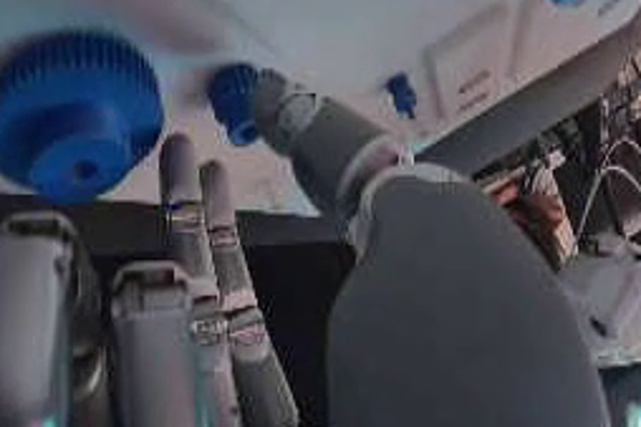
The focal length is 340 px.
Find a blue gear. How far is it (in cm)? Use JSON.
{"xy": [74, 109], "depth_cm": 8.0}
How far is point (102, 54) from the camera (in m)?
0.079
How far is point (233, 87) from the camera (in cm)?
11.7
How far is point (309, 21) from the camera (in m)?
0.113
